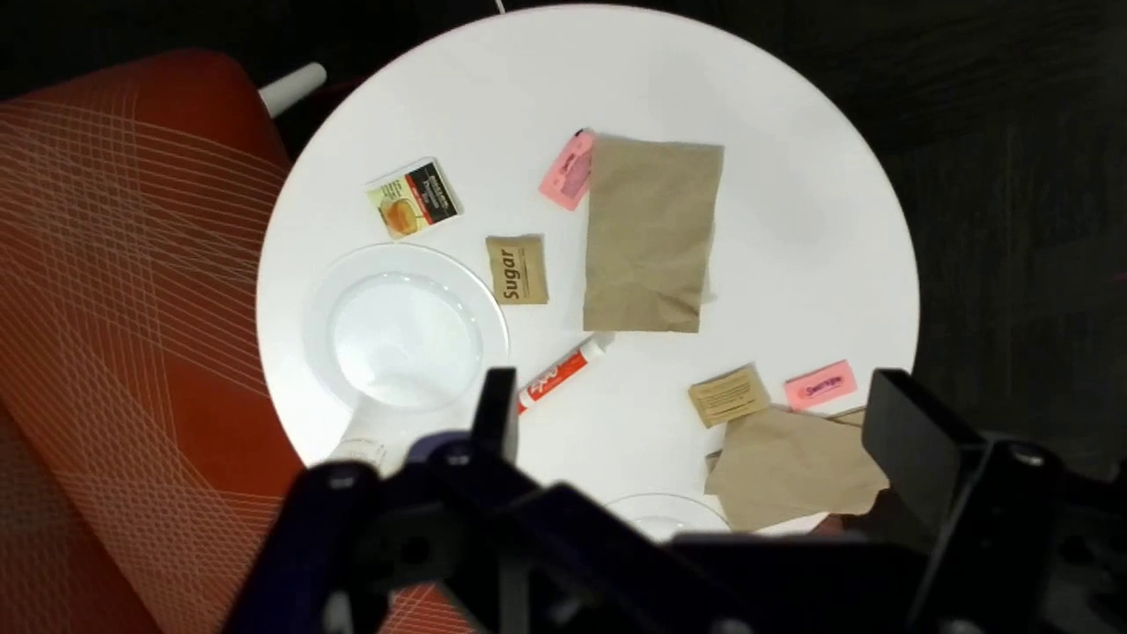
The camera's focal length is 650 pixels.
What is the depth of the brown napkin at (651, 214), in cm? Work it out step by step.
Actual size: about 16.5 cm
Edges: (642, 330), (658, 143)
Size in pixels = sqrt((658 - 642)^2 + (330 - 143)^2) = 188 px
Distance from the camera = focal length * actual size / size in pixels = 650 * 16.5 / 188 = 57.0 cm
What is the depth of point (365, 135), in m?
0.52
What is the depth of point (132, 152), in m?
0.80
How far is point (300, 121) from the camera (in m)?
1.31
